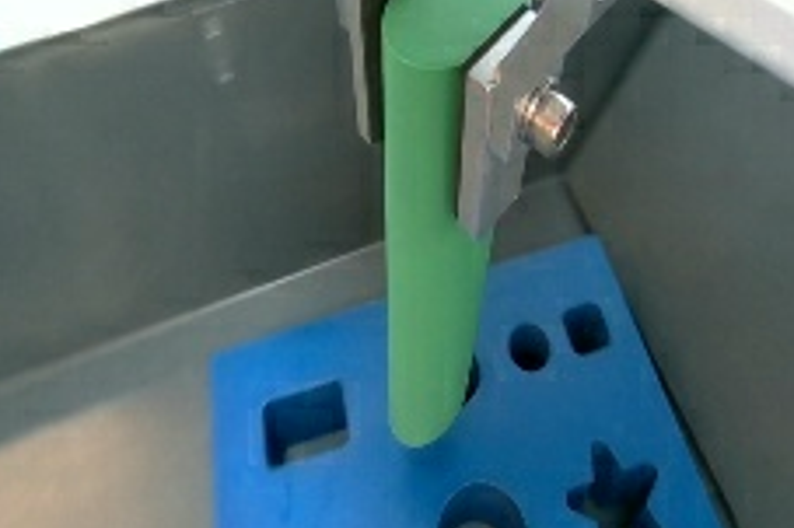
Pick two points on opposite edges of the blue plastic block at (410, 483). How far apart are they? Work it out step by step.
Actual size ≈ 23.2 cm
Edges: (219, 488), (698, 476)
Apparent size = sqrt((698 - 219)^2 + (488 - 476)^2) = 479 px
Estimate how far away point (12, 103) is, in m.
0.28
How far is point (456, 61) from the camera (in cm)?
11.9
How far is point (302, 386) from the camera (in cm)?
29.0
